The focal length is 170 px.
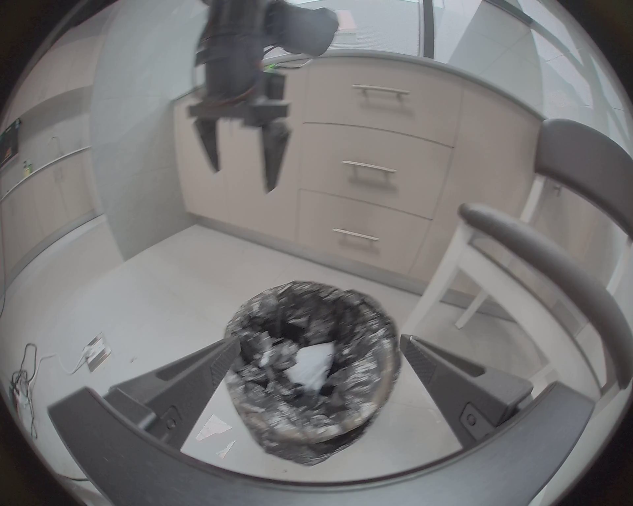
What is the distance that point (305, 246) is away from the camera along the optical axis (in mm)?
757

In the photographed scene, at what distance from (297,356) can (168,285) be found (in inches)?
24.61

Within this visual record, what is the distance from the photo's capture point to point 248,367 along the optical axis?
0.602ft

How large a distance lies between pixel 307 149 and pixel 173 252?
815 mm

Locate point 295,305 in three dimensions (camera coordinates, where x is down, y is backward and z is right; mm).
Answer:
(92, -291, -36)

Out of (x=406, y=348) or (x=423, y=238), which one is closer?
(x=406, y=348)

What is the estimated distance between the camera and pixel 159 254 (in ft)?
2.264

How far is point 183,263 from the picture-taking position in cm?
66.4

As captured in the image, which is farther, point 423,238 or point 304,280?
point 304,280

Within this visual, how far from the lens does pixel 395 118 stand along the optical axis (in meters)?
0.364

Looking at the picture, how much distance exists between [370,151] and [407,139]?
0.112m

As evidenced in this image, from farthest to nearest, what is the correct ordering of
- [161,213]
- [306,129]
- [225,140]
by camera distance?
[161,213]
[225,140]
[306,129]

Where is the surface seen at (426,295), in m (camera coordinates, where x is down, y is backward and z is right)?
(0.081, -0.284, 0.208)

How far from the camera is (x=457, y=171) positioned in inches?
14.41

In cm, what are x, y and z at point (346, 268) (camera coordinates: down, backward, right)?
(6.8, -73.6, 12.8)

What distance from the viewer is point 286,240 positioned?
71.0cm

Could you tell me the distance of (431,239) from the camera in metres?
0.489

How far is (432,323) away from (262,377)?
24.20 inches

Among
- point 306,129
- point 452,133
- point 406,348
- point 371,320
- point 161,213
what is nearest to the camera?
point 406,348

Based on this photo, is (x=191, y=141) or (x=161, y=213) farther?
(x=161, y=213)

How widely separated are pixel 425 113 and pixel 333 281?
649mm

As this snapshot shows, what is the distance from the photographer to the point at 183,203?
0.859 metres

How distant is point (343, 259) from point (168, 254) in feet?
2.882
